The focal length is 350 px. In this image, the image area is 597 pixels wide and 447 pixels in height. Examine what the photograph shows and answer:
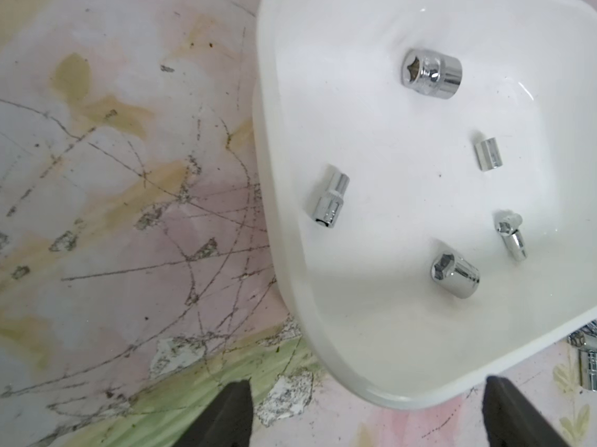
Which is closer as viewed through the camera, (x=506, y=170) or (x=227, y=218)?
(x=227, y=218)

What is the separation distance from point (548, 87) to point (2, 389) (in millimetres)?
320

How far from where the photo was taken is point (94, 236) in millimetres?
157

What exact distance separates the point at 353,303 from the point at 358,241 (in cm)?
3.0

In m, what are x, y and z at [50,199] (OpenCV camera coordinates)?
(-0.091, -0.009, 0.154)

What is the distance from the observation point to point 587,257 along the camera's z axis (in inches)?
8.50

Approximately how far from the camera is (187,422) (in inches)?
6.33

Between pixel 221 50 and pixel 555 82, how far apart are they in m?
0.220

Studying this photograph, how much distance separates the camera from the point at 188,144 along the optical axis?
170 millimetres

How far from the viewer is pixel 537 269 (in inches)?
8.78

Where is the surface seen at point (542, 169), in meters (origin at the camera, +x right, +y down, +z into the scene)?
(0.186, -0.038, 0.236)

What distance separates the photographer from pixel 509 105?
0.228 meters

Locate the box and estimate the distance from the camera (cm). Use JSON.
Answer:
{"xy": [551, 177], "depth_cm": 23.7}

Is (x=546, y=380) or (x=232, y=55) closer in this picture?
(x=232, y=55)

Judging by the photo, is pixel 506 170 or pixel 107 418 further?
pixel 506 170

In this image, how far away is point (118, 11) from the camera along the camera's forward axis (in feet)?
0.546

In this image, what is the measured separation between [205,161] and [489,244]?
0.578 feet

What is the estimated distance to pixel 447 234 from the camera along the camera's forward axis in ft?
0.669
